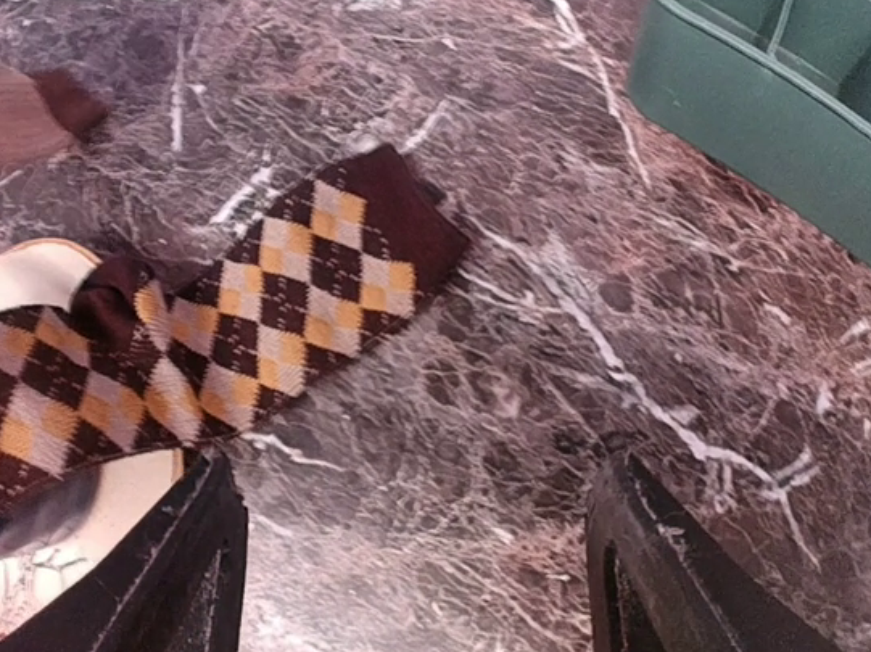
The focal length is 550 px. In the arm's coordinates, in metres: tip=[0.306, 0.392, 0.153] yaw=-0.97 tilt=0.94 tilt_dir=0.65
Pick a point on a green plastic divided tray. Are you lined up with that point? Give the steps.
Green plastic divided tray: at (730, 73)
Spot straight below the gripper: (442, 481)
Error right in the picture ~ 0.116 m
Error up in the picture ~ 0.142 m
Picture right, in the arm's axes = (cos(yaw), sin(yaw)) = (cos(-0.97), sin(-0.97)) = (0.565, -0.825)
Picture up, in the arm's axes = (-sin(yaw), cos(yaw)) = (0.825, 0.565)
Move = error right * picture right + error up * picture up = 0.116 * (0.565, -0.825) + 0.142 * (0.825, 0.565) = (0.183, -0.015) m
New position = tip + move = (0.306, 0.392) + (0.183, -0.015) = (0.489, 0.377) m
Distance to move = sqrt(0.183**2 + (-0.015)**2) = 0.184 m
Lined up (within 0.02 m)? 0.184 >= 0.02, so no
